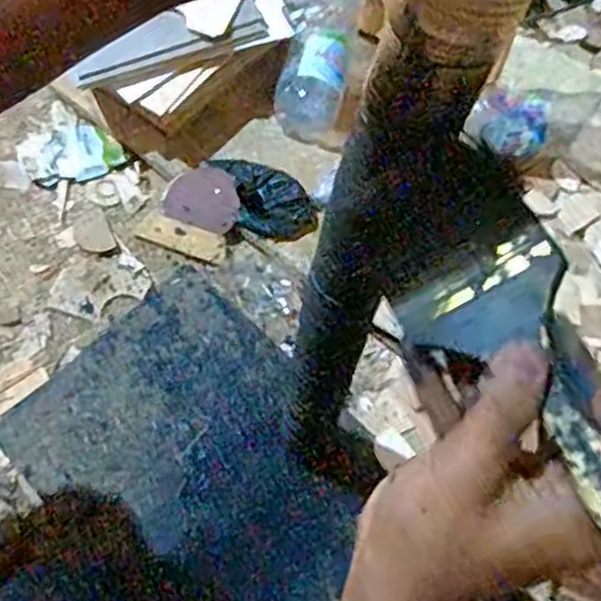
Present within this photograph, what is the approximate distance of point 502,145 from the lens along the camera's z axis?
3.107 ft

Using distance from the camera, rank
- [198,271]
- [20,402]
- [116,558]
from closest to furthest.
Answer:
[116,558]
[20,402]
[198,271]

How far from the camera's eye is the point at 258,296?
862 mm

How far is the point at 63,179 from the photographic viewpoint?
2.890ft

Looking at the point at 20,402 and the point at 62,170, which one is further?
the point at 62,170

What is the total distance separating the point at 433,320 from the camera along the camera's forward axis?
32.8cm

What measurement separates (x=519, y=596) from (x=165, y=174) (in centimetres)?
60.1

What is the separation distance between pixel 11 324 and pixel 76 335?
0.251ft

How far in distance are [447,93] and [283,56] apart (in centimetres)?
65.9

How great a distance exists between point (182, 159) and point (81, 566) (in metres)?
0.569

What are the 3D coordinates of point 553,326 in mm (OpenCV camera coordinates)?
(100, 9, 312)

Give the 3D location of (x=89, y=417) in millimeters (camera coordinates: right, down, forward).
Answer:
(-228, 124, 771)

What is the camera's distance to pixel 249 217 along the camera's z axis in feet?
2.876

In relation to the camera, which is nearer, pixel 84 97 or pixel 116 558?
pixel 116 558

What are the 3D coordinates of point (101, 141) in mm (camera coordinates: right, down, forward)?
(-262, -209, 906)

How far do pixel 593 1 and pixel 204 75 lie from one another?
1.949 feet

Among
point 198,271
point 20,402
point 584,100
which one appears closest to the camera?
point 20,402

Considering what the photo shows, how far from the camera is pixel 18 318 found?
80.1cm

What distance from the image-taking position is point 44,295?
2.674 ft

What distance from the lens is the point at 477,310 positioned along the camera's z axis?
1.057 feet

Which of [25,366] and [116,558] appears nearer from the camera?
[116,558]

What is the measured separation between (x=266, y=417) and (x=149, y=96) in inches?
15.49

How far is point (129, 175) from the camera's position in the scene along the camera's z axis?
0.901m
